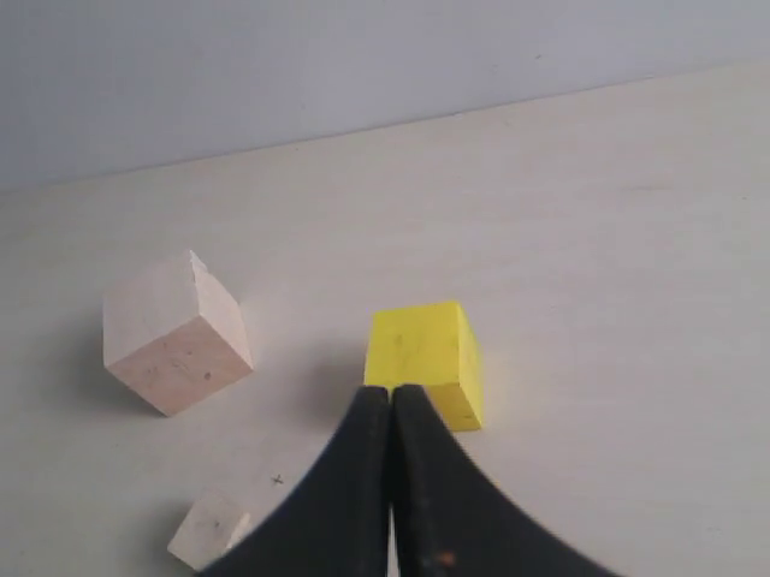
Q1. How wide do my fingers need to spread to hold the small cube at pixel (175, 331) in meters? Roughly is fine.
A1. 0.12 m

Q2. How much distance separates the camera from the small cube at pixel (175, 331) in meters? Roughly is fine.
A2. 0.42 m

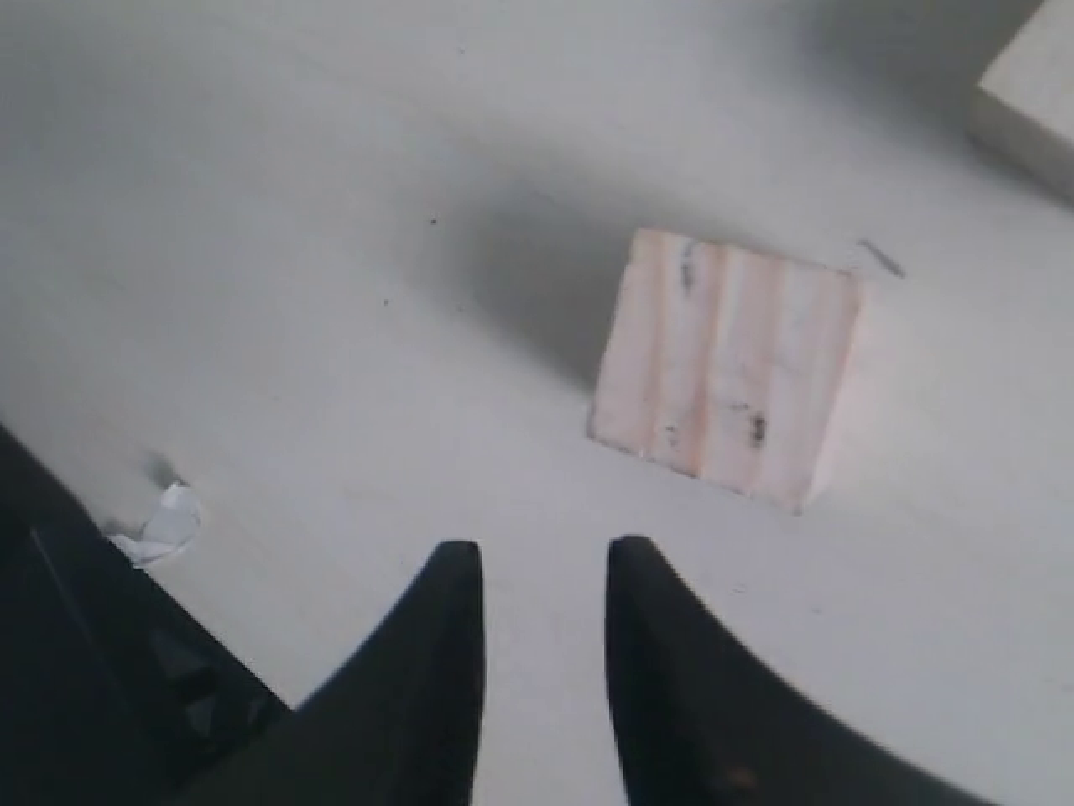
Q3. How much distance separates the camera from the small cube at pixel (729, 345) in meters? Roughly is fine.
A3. 0.17 m

